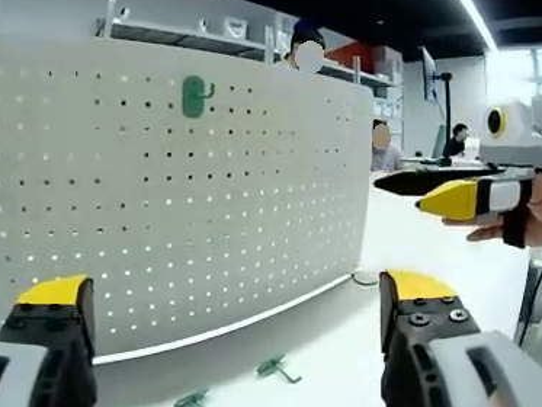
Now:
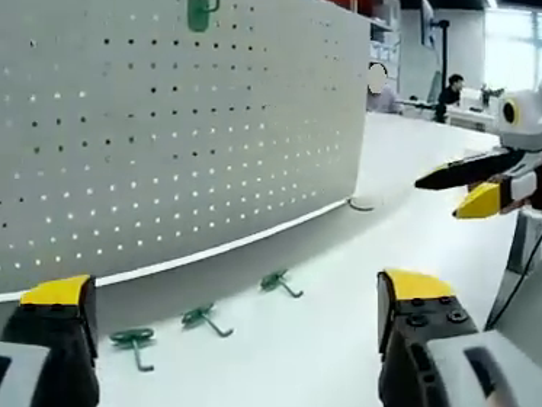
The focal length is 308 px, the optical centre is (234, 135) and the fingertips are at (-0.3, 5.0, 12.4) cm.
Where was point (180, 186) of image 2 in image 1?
[176, 274]
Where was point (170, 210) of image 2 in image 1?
[165, 297]
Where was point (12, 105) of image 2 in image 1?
[0, 165]
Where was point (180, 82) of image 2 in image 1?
[175, 170]
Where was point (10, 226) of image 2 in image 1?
out of view
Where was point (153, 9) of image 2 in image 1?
[148, 95]
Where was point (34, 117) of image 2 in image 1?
[22, 178]
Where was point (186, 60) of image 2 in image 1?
[181, 147]
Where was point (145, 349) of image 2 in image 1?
out of view
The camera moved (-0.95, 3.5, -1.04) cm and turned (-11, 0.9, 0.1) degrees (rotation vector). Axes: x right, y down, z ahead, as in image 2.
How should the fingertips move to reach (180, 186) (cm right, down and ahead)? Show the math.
Same point in image 1: (176, 274)
Lens distortion: too large to triangulate
Depth: about 36.3 cm
Right of the camera: about -6.4 cm
Down from the camera: about 6.2 cm
Offset = (right, down, depth) - fingertips = (-6.4, 6.2, 36.3) - (-0.3, 5.0, 12.4) = (-6.1, 1.2, 23.9) cm
Between the fingers? no
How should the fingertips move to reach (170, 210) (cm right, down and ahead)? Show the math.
Same point in image 1: (165, 297)
Lens distortion: too large to triangulate
Depth: about 36.1 cm
Right of the camera: about -7.7 cm
Down from the camera: about 9.0 cm
Offset = (right, down, depth) - fingertips = (-7.7, 9.0, 36.1) - (-0.3, 5.0, 12.4) = (-7.4, 4.0, 23.7) cm
Between the fingers? no
